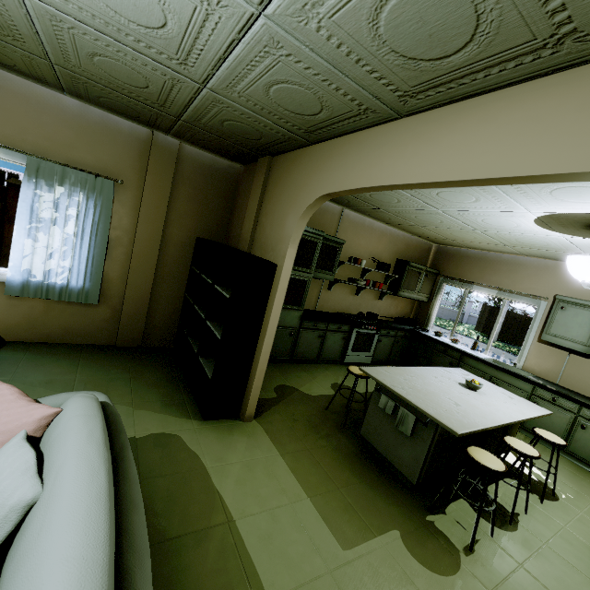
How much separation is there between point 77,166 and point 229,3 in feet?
9.81

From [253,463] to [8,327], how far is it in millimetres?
3243

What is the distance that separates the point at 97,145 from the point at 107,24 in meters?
2.09

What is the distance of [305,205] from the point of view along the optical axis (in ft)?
8.70

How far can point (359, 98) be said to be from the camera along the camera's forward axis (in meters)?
1.74

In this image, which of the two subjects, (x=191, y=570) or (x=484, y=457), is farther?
(x=484, y=457)

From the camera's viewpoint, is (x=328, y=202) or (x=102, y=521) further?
(x=328, y=202)

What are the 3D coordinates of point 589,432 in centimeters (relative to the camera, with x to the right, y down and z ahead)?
(401, 188, 402)

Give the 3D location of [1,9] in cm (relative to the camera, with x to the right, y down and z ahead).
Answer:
(-180, -175, 181)

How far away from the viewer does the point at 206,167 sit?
401 centimetres

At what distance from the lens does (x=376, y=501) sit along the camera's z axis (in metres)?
2.49

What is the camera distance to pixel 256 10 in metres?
1.29

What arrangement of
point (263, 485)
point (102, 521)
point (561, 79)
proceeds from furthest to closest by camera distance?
point (263, 485) → point (561, 79) → point (102, 521)

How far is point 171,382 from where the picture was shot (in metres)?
3.47

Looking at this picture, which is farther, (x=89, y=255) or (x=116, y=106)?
(x=89, y=255)

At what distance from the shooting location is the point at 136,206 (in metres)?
3.72

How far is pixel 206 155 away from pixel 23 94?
1854 millimetres

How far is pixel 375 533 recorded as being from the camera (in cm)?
218

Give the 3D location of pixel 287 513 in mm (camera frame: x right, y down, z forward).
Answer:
(-57, 1589, 2150)

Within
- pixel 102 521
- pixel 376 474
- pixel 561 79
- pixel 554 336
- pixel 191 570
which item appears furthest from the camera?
pixel 554 336

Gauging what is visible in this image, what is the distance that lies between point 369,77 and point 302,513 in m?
2.84

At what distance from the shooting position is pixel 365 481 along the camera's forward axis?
268 cm

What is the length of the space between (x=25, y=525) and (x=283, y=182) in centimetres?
295
